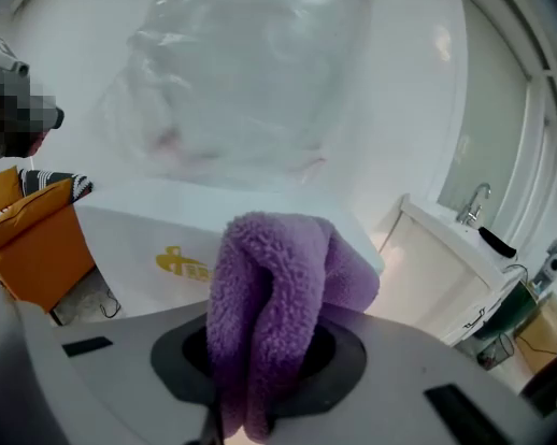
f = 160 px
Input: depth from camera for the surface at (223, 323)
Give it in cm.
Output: approx. 6.2 cm
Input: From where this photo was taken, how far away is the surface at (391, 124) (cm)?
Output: approx. 43.9 cm
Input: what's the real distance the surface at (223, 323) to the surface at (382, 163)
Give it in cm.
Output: approx. 65.7 cm
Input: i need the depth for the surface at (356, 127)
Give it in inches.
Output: approx. 17.1 in
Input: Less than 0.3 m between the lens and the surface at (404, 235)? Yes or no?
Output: no
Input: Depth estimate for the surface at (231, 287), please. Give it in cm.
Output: approx. 6.2 cm
